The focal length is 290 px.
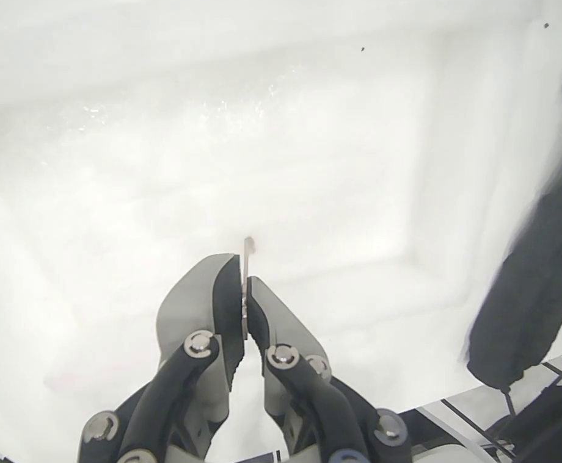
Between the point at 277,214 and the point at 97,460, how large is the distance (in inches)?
5.21

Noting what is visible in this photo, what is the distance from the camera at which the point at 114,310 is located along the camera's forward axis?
0.527 feet

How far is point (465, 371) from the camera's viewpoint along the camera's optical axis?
310 millimetres

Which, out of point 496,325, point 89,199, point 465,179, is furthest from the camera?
point 496,325

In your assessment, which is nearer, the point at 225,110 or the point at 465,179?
the point at 225,110

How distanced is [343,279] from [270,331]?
0.335 feet

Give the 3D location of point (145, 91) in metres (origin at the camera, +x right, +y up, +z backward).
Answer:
(-0.056, 0.058, -0.121)

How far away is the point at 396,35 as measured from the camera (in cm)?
14.3

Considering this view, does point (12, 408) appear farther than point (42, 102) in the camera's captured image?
Yes

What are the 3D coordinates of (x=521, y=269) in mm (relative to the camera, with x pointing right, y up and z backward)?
(190, -29, -243)

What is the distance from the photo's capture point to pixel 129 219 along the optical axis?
142 mm

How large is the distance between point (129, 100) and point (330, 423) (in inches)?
5.38

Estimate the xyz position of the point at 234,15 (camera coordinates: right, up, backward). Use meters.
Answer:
(-0.018, 0.084, -0.122)

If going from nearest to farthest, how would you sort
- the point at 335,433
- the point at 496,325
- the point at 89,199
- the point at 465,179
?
1. the point at 335,433
2. the point at 89,199
3. the point at 465,179
4. the point at 496,325

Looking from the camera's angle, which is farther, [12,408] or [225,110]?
[12,408]

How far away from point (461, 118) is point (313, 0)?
0.087 m

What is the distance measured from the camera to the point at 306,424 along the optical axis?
73 millimetres

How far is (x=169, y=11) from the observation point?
0.119m

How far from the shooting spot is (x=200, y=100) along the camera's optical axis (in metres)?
0.130

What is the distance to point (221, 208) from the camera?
0.154 meters

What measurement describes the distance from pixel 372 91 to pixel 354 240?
7.8 cm

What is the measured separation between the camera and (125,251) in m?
0.148

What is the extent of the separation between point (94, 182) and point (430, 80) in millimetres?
166
